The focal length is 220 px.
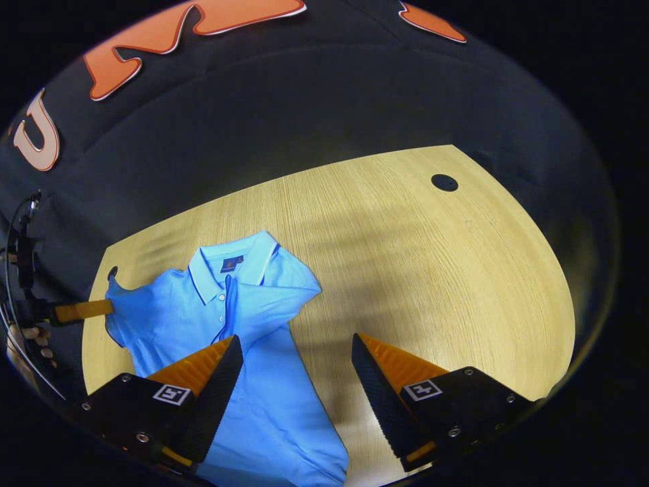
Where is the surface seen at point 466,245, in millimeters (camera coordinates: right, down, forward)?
(212, 1, 274)

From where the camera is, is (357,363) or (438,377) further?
(357,363)

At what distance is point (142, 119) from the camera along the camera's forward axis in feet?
0.658

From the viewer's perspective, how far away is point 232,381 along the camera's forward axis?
0.101 metres

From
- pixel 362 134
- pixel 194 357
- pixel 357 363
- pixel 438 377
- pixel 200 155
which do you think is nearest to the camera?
pixel 438 377

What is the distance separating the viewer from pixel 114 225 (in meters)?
0.389

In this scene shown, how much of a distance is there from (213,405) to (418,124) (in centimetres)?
55.1

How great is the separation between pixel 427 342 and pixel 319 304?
146 millimetres

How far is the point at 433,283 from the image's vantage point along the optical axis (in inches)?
9.86

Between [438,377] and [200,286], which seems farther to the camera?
[200,286]

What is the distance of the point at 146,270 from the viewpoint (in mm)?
362

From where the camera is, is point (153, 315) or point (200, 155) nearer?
point (153, 315)

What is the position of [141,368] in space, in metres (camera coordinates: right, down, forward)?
(-0.280, 0.231, 0.194)

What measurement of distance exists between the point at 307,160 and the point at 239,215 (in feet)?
0.640

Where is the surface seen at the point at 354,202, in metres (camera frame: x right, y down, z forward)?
(0.053, -0.080, 0.368)

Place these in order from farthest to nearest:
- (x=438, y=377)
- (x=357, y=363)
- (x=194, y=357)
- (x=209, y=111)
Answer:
1. (x=209, y=111)
2. (x=357, y=363)
3. (x=194, y=357)
4. (x=438, y=377)

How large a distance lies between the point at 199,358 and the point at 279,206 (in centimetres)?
34.5

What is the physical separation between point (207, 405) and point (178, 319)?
28.7 centimetres

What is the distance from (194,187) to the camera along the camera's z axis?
1.325 feet

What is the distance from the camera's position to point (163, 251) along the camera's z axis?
388 millimetres

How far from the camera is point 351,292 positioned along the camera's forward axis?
26.7cm

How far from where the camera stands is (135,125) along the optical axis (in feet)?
0.666

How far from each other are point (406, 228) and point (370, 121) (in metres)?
0.245
